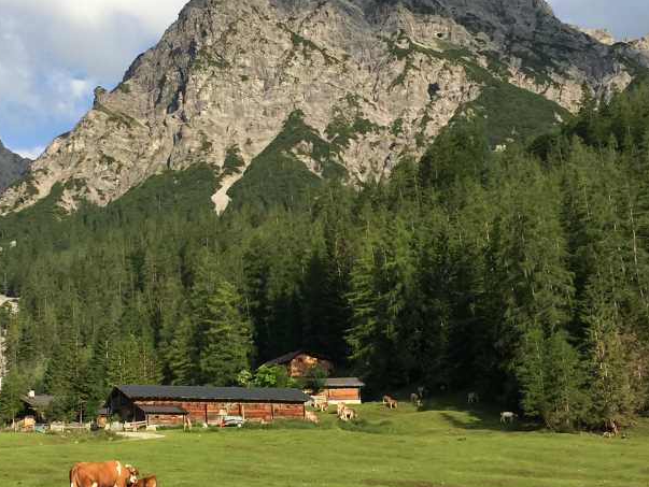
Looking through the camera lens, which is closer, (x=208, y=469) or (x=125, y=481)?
(x=125, y=481)

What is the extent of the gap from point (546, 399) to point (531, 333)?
326 inches

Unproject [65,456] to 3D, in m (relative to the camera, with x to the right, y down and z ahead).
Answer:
(-18.31, 15.06, 52.92)

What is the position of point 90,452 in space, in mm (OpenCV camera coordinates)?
(-17390, 15554, 55870)

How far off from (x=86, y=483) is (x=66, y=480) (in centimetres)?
1488

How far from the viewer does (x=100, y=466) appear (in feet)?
99.3

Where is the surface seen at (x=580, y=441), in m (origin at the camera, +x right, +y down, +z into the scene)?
(21.41, 16.59, 64.54)

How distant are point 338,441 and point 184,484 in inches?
1024

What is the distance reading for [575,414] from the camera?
2878 inches

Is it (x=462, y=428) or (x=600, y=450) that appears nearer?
(x=600, y=450)

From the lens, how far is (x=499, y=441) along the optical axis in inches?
2519

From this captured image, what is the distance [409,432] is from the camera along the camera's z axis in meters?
75.5

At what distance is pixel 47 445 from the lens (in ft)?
205

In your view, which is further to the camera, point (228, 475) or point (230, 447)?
point (230, 447)

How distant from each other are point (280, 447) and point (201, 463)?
1186cm

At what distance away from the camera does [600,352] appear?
76563 millimetres

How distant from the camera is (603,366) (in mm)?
75002

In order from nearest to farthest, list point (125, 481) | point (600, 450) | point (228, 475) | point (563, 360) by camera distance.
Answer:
point (125, 481)
point (228, 475)
point (600, 450)
point (563, 360)

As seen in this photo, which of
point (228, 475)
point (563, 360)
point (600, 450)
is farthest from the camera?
point (563, 360)

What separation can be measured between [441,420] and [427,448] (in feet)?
67.9

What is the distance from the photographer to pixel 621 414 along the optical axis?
73.6m

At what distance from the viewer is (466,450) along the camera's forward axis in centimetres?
5872

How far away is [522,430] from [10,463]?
4819 cm
